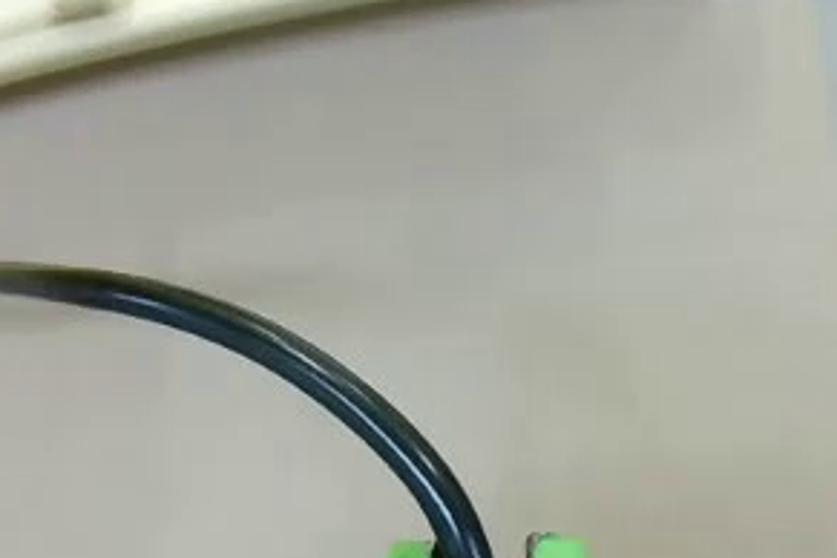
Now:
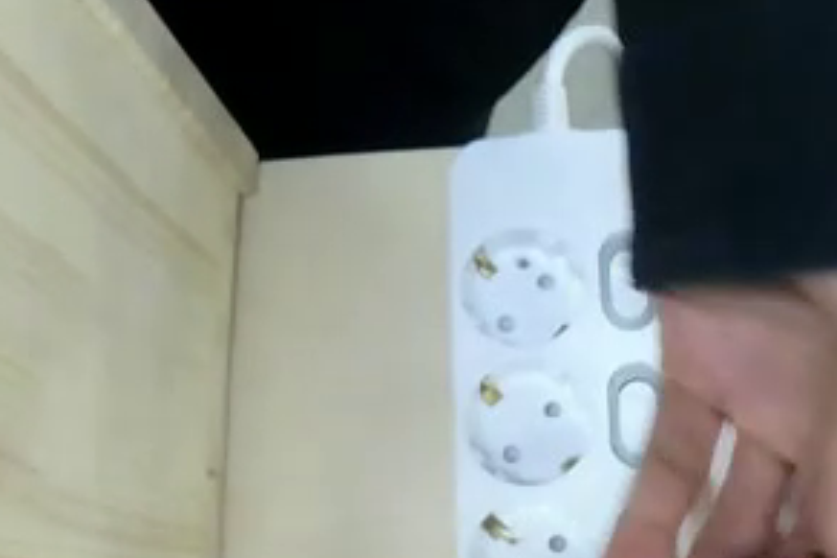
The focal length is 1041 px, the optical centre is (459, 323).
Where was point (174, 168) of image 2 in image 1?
out of view
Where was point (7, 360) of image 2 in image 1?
out of view
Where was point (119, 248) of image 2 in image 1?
out of view
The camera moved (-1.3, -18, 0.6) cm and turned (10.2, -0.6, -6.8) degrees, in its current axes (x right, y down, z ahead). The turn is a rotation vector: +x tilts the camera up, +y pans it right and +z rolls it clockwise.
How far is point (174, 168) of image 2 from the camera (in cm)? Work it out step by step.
In image 1: out of view, so can't triangulate
Estimated depth ≈ 31.9 cm
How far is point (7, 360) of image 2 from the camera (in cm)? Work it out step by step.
In image 1: out of view, so can't triangulate
Estimated depth ≈ 21.6 cm
